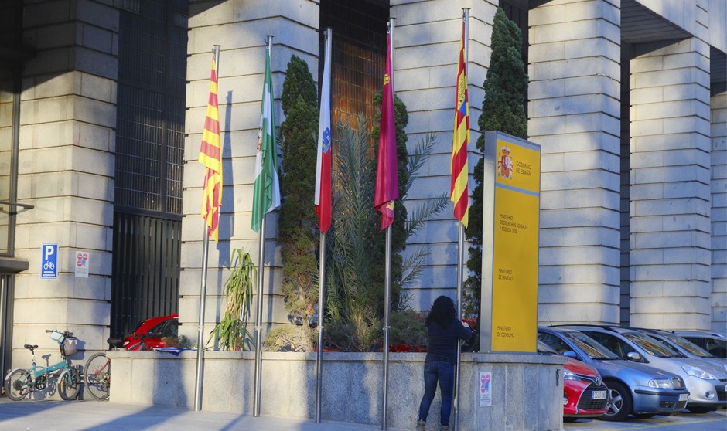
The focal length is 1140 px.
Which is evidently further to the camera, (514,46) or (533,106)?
(533,106)

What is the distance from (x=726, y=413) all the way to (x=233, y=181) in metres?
11.5

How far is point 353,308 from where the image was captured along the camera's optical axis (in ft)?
61.9

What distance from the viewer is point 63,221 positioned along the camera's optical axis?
71.5 feet

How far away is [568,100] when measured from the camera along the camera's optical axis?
29.7m

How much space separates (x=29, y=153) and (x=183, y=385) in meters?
6.43

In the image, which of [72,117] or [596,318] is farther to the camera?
[596,318]

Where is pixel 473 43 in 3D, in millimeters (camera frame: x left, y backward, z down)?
(-2370, -24531, -3701)

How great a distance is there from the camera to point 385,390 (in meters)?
16.5

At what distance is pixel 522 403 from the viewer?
55.0 ft

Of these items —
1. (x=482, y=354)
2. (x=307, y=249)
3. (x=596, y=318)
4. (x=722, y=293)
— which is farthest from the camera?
(x=722, y=293)

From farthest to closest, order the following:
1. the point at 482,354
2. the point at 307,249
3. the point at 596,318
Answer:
1. the point at 596,318
2. the point at 307,249
3. the point at 482,354

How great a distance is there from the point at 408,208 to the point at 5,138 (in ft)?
28.6

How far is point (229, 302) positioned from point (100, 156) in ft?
15.5

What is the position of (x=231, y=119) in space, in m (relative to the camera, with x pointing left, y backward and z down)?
(2.49, -21.50, -1.82)

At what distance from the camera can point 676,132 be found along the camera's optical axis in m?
35.8

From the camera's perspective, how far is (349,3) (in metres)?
30.7

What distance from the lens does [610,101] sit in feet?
97.5

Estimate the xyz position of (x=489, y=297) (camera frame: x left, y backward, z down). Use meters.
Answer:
(-1.85, -16.69, 1.21)

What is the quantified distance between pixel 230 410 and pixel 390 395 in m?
2.97

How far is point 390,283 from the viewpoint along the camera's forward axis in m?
16.9

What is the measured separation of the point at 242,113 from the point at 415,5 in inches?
251

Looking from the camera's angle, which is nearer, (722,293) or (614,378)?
(614,378)
